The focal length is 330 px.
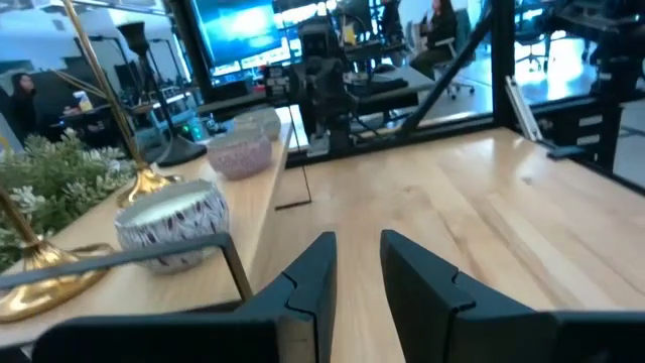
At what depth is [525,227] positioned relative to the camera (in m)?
0.39

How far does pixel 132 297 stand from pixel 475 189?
468 mm

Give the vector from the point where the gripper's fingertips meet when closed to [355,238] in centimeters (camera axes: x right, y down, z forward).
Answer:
(3.1, 5.4, 33.5)

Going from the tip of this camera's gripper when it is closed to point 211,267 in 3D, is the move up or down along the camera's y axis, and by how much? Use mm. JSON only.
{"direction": "down", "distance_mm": 28}

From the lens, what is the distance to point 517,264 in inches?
13.20

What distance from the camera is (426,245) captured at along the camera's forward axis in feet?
1.30

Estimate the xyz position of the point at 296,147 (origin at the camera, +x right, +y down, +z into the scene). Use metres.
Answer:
(-0.073, -0.095, 0.836)

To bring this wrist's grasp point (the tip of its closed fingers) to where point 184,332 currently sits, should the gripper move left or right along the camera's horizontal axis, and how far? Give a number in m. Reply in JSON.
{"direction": "left", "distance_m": 0.025}

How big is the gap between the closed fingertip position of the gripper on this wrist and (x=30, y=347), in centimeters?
16.7

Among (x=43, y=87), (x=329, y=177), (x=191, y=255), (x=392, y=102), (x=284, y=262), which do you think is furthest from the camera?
(x=43, y=87)

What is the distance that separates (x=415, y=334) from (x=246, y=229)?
0.16m

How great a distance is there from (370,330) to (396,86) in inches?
34.44

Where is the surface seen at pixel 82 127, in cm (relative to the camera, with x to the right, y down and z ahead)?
(-287.4, -67.7, 381.7)

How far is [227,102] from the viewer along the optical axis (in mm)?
1082

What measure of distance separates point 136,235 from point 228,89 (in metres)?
1.02

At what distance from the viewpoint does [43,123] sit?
3.63 m

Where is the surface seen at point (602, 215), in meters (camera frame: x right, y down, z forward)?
(0.323, 0.036, 0.376)

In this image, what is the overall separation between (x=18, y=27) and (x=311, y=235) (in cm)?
519.8

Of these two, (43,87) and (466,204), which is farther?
(43,87)

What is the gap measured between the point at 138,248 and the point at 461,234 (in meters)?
0.35

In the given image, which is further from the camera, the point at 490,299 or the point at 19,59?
the point at 19,59

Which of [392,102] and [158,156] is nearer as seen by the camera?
[158,156]

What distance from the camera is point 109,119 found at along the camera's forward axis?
391.1 centimetres

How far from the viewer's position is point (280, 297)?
0.206 ft

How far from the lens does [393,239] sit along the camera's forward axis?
0.314ft

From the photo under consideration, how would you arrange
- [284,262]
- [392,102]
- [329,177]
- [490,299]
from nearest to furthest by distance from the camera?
1. [490,299]
2. [284,262]
3. [329,177]
4. [392,102]

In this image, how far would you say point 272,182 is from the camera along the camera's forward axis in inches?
11.52
